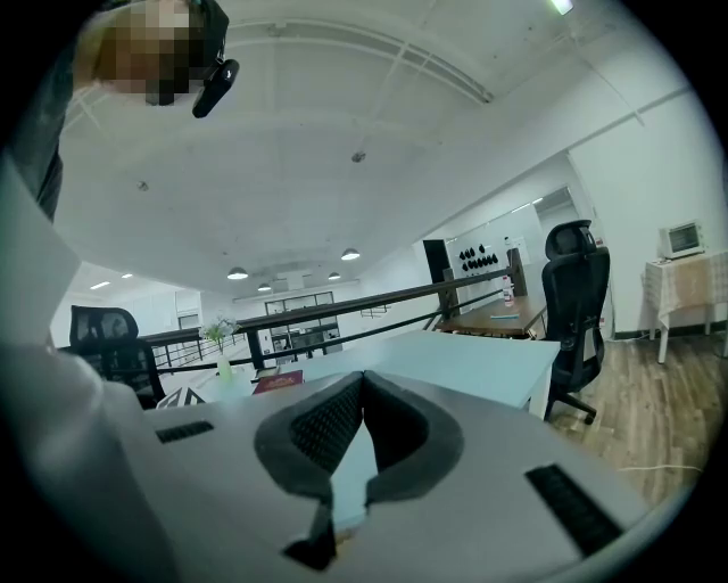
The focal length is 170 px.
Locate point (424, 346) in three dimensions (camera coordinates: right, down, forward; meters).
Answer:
(0.272, 0.261, 0.730)

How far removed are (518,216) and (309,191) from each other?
14.479 ft

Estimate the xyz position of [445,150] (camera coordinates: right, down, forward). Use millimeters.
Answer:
(1377, -2356, 2298)

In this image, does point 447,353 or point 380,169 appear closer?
point 447,353

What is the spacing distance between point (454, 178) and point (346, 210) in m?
2.439

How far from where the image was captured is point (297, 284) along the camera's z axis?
590.8 centimetres

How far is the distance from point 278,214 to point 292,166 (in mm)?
1255

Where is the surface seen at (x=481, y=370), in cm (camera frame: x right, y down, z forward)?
(32.1, 22.4, 39.1)

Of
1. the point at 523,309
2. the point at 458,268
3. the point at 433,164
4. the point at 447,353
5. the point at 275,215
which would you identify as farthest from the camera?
the point at 458,268

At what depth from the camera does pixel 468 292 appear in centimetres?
410.3

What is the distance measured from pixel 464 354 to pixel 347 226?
4.489m

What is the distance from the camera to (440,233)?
432.5cm

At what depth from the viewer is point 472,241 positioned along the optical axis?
157.97 inches

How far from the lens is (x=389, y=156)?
260.5 cm

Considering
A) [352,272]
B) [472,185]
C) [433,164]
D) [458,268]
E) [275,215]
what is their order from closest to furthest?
[472,185] → [433,164] → [275,215] → [458,268] → [352,272]

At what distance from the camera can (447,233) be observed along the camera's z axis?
4.358 meters

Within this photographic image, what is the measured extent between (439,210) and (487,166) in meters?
1.080

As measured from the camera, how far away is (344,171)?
276.5cm

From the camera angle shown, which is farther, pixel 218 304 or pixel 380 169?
pixel 218 304

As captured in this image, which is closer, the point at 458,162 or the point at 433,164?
the point at 458,162

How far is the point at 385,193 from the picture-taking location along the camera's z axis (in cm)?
358.5

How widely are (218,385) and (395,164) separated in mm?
3774

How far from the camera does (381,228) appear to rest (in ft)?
14.468
